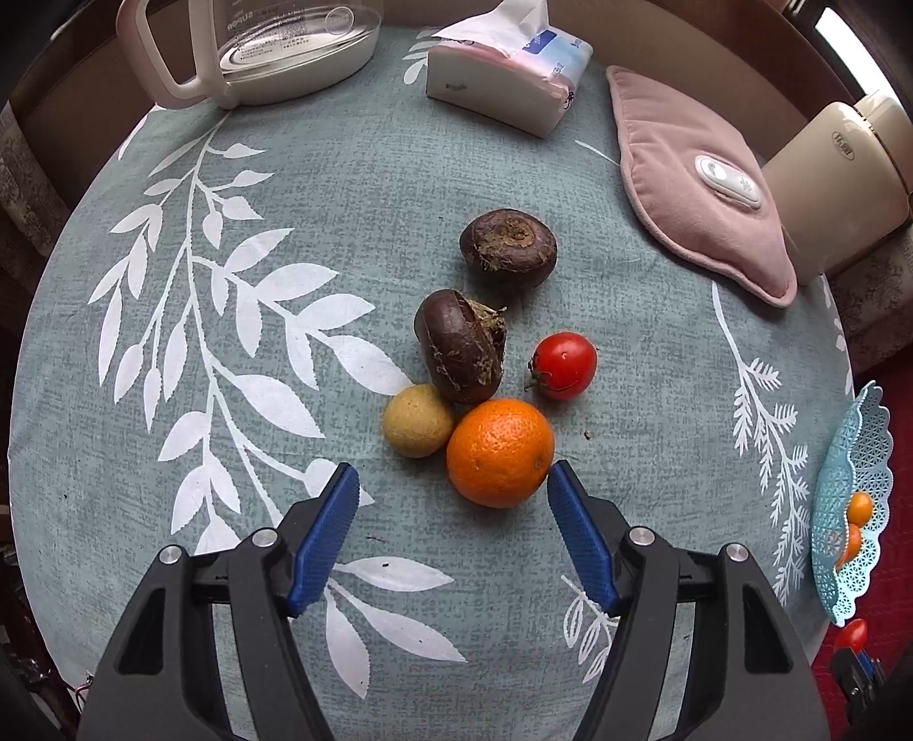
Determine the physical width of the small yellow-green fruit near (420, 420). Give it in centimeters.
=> approximately 2.5 cm
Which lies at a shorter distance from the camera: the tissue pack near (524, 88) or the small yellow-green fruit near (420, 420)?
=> the small yellow-green fruit
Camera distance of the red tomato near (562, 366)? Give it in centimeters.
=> approximately 13.0 cm
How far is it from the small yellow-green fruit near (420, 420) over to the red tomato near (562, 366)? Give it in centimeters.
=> approximately 5.8 cm
